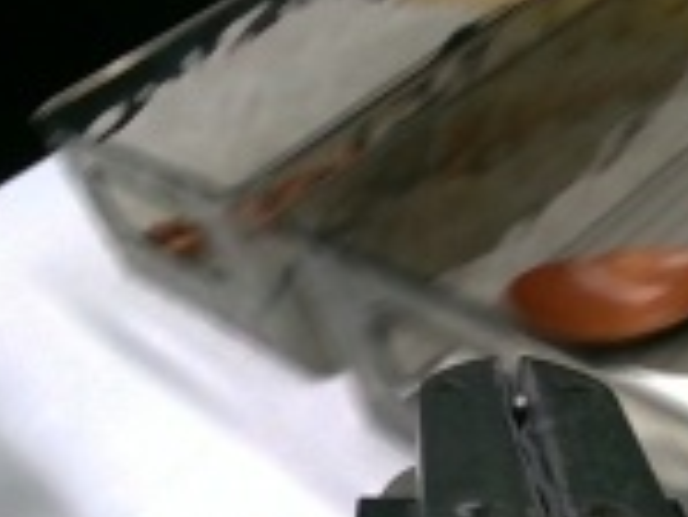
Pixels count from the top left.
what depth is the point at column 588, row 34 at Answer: 33.7 centimetres from the camera.
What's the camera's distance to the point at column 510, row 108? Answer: Close to 33.2 centimetres.
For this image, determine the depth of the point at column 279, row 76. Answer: It's about 47.8 centimetres away.
